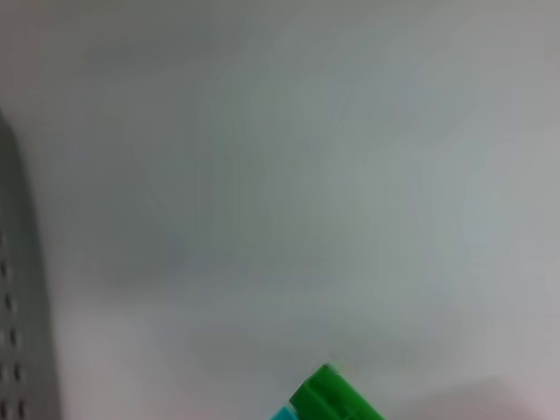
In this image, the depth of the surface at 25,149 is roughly 24.3 centimeters.
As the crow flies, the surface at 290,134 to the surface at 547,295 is 9.6 centimeters.
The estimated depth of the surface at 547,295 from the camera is 21.4 centimeters.
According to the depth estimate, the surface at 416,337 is 21.5 centimeters from the camera.
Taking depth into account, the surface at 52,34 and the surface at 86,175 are 5.9 centimeters apart.
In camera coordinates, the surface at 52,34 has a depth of 25.8 centimeters.
